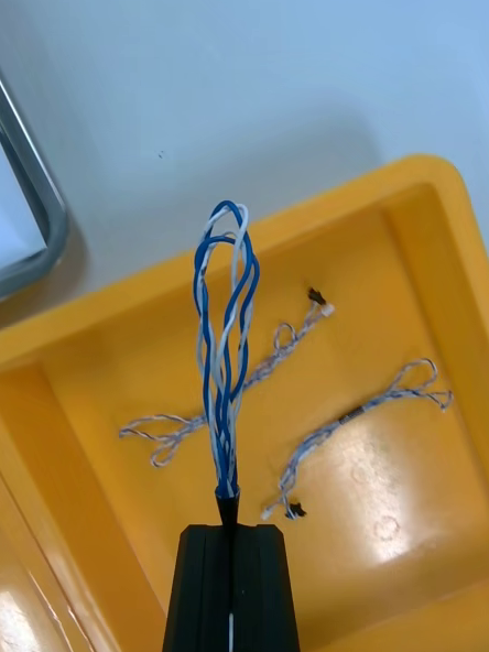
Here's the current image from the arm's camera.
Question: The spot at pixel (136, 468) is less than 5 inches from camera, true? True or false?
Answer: False.

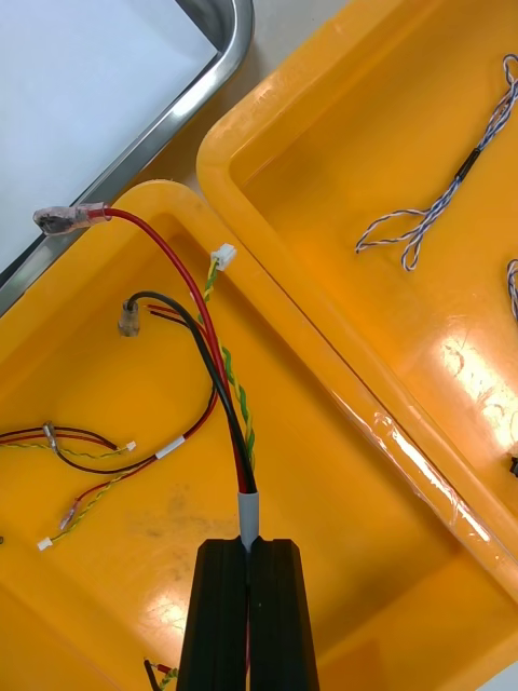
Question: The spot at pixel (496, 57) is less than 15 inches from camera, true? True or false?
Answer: True.

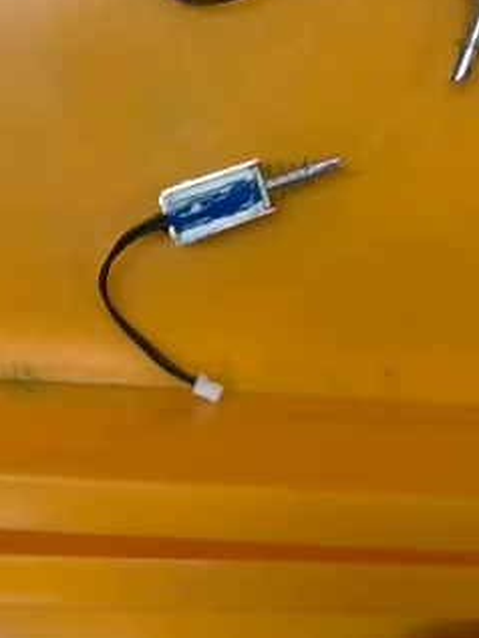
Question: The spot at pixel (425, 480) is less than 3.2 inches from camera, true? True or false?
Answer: False.

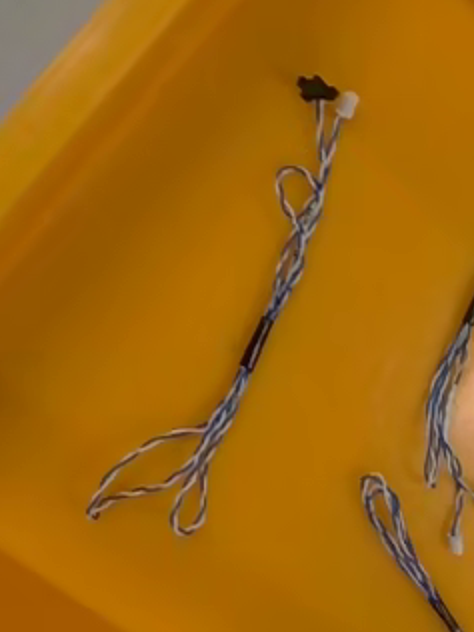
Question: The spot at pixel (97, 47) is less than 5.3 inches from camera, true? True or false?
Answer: False.

